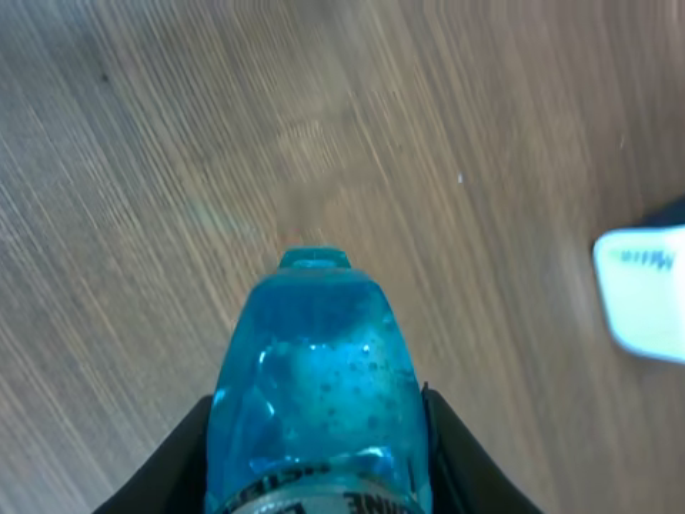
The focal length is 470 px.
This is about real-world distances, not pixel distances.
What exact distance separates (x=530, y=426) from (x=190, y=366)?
0.23 meters

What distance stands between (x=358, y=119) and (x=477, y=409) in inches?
7.43

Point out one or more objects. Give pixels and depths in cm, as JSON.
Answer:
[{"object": "blue bottle", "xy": [316, 356], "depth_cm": 6.9}]

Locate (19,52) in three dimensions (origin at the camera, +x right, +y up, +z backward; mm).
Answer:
(-130, 82, -179)

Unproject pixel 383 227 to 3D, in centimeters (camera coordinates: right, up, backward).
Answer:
(2.2, 1.6, -25.2)

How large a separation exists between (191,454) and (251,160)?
0.565ft

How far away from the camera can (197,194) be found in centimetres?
21.2

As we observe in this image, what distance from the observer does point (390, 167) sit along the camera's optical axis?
0.821ft

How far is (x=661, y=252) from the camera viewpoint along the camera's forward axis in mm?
274

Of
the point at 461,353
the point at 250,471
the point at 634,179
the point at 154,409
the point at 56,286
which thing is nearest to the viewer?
the point at 250,471

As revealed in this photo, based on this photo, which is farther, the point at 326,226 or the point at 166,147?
the point at 326,226

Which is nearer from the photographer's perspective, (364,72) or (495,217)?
(364,72)

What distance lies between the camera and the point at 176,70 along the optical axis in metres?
0.20

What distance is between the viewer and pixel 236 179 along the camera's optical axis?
0.716ft

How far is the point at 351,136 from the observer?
240 mm

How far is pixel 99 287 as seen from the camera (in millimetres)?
199

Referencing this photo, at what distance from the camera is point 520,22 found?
275mm

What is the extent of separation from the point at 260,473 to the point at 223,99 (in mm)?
186
